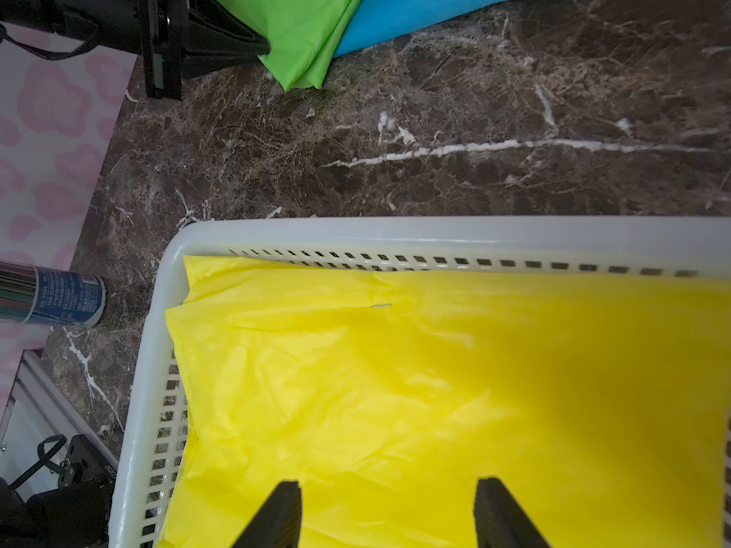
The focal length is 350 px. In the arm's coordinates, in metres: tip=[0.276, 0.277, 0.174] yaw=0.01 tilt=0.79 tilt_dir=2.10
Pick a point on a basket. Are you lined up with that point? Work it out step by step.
Basket: pixel (429, 228)
Spot straight below the gripper: (459, 451)
Offset right in the picture ≈ -0.004 m
Offset up in the picture ≈ 0.093 m
Picture right, in the arm's axes = (cos(yaw), sin(yaw)) = (cos(0.01), sin(0.01)) = (1.000, 0.010)
Picture up, in the arm's axes = (-sin(yaw), cos(yaw)) = (-0.010, 1.000)
Move = offset right * picture right + offset up * picture up = -0.004 * (1.000, 0.010) + 0.093 * (-0.010, 1.000) = (-0.005, 0.093) m
Target = tip + move = (0.276, 0.277) + (-0.005, 0.093) = (0.271, 0.370) m
Length of the move = sqrt((-0.005)^2 + 0.093^2) = 0.093 m
Lined up (within 0.02 m)? 0.093 >= 0.02, so no
